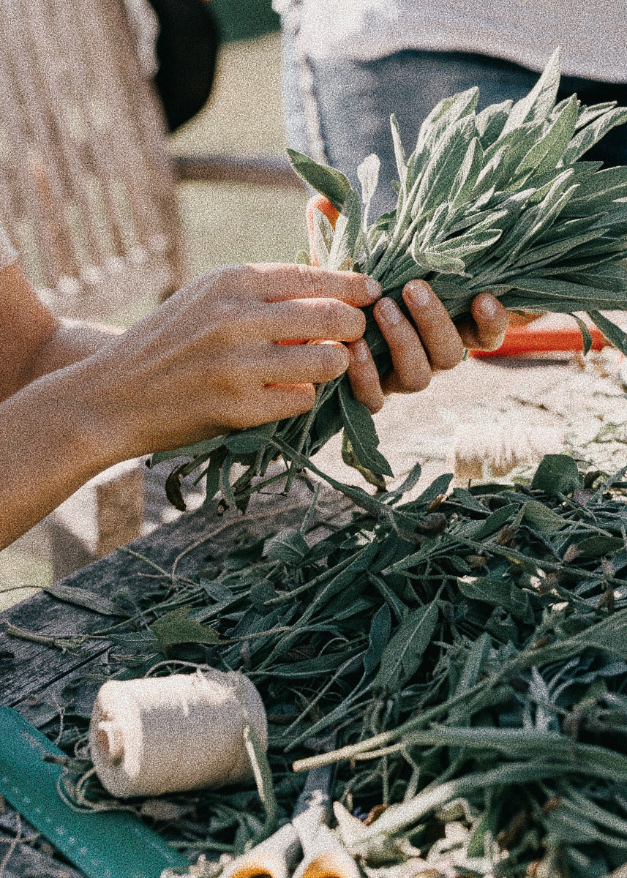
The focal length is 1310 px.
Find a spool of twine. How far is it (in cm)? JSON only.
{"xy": [174, 732], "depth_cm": 65.5}
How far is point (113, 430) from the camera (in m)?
0.729
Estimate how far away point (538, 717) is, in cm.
62.9
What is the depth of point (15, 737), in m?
0.710
